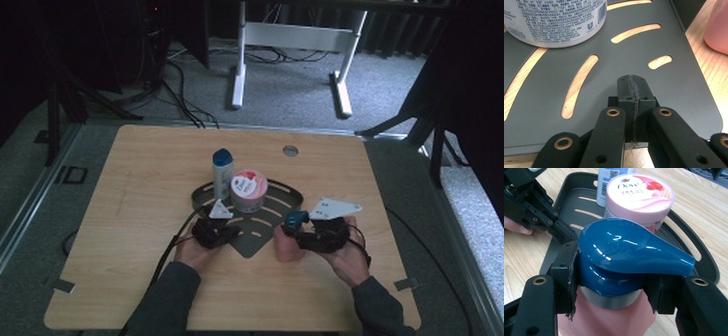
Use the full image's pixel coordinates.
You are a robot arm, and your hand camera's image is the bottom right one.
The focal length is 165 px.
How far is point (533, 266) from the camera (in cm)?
23.5
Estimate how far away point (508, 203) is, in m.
0.190
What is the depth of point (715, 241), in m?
0.274
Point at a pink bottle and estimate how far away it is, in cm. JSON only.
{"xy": [611, 315], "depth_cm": 9.3}
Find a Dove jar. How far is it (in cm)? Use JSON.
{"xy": [639, 194], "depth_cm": 22.8}
